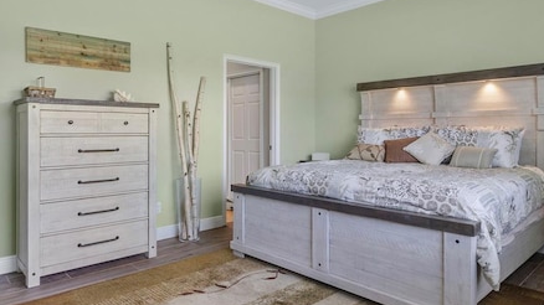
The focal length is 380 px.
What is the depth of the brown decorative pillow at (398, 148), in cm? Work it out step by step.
Edges: (383, 160), (416, 160)
Actual size ≈ 33.9 cm
Size in the image = 416 - 383 = 33 px
Depth = focal length × actual size / size in the image = 380 × 33.9 / 33 = 390.4 cm
